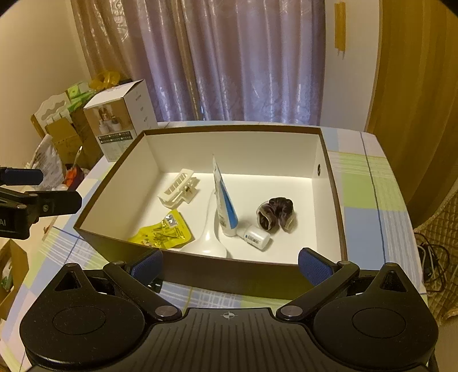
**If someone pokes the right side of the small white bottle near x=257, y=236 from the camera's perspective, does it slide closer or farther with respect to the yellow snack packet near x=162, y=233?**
closer

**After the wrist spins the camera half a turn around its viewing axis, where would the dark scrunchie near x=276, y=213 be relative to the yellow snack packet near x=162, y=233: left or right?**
left

